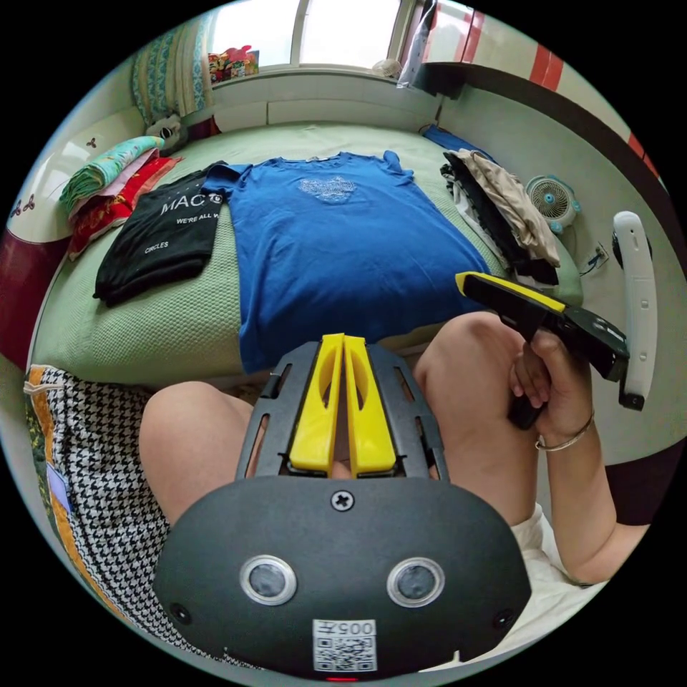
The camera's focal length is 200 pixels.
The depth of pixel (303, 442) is 68 mm.
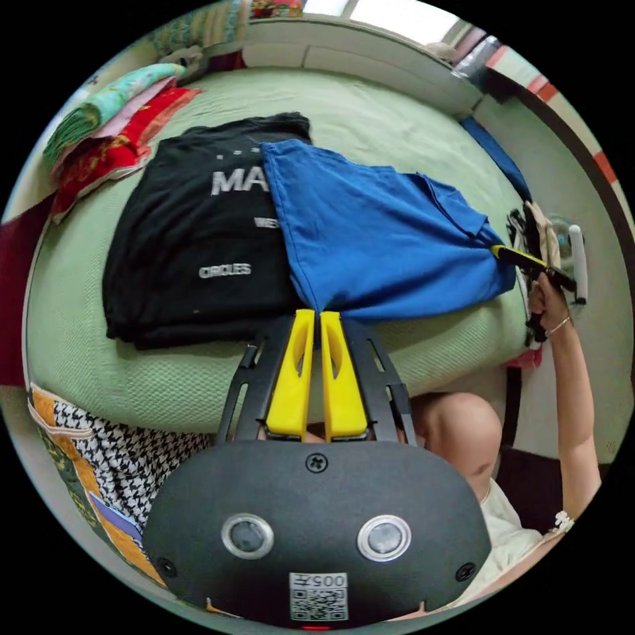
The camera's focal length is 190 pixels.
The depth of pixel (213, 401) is 226 mm.
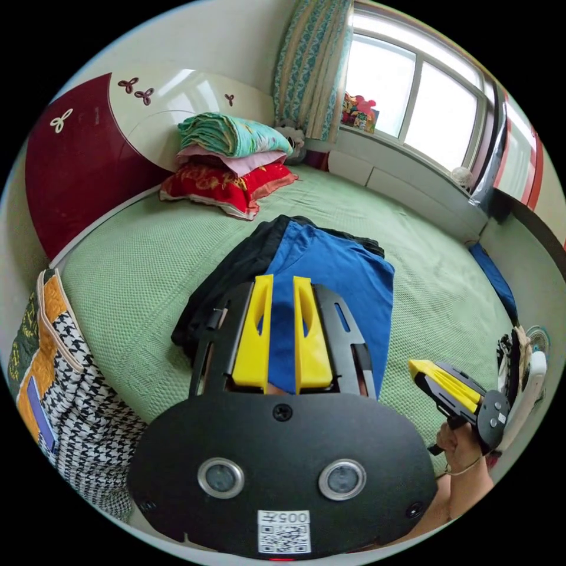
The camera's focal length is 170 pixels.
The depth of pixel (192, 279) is 318 mm.
